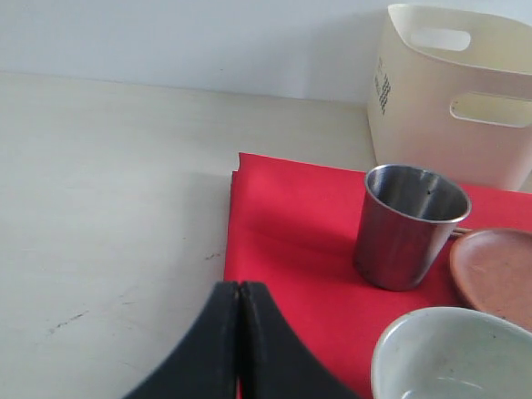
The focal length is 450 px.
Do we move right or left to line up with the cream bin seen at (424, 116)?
right
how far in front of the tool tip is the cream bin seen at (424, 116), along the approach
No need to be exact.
0.35 meters
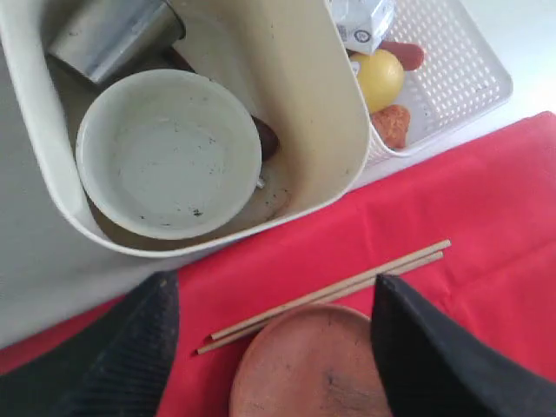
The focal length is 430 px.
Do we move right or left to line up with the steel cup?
left
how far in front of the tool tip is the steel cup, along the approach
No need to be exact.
0.23 meters
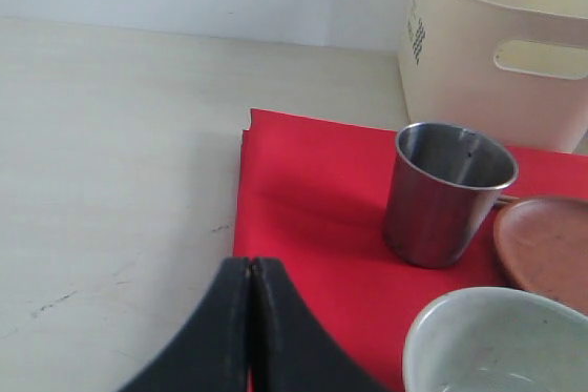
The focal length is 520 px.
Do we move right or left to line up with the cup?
right
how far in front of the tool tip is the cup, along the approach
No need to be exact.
0.19 meters
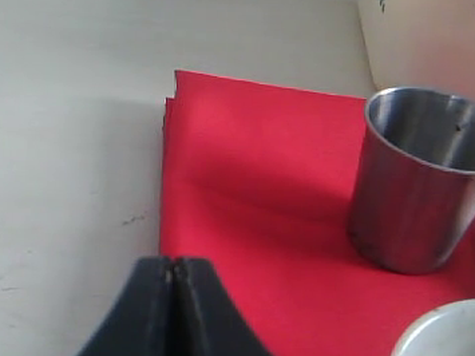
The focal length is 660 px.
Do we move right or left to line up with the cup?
right
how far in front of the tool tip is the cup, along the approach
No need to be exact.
0.19 meters
